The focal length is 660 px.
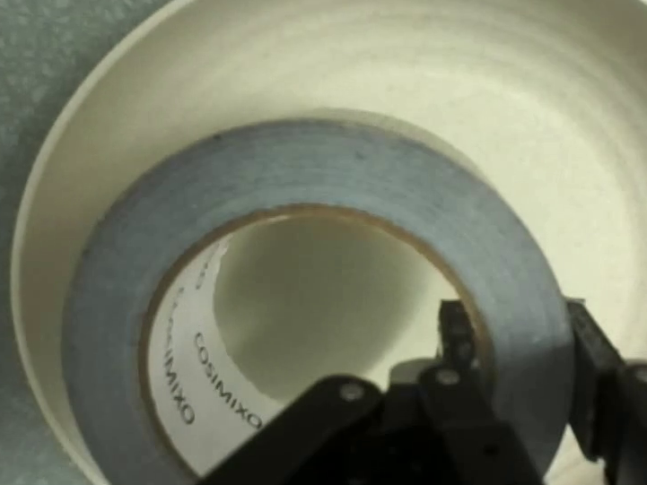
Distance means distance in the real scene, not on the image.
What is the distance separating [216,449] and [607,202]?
0.510ft

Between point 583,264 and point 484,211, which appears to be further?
point 583,264

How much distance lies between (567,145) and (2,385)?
0.762 feet

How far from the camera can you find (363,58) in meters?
0.209

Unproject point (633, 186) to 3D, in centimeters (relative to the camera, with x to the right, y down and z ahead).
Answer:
(11.0, -2.0, 22.4)

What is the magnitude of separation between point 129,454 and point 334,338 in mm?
105

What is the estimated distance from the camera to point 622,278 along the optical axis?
0.240 m

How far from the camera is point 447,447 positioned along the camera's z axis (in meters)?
0.095

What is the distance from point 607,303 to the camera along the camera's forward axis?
0.245 metres

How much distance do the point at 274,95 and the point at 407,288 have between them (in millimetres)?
84

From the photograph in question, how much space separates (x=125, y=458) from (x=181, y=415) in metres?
0.019

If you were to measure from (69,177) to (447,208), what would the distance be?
0.118 m

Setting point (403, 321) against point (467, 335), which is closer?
point (467, 335)

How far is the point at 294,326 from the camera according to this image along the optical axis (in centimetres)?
24.9

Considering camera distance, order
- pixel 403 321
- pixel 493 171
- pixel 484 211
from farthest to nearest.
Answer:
pixel 403 321 → pixel 493 171 → pixel 484 211

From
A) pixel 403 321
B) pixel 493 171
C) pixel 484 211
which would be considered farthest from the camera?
pixel 403 321

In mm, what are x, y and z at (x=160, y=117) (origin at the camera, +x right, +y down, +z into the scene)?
(-49, -38, 207)

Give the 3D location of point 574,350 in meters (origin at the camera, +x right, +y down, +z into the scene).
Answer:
(0.059, 0.025, 0.148)

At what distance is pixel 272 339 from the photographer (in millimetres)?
251

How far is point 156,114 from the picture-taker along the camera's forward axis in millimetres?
206

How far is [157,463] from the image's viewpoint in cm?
16.0

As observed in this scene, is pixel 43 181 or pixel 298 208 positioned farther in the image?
pixel 43 181

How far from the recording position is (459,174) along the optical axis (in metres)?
0.141
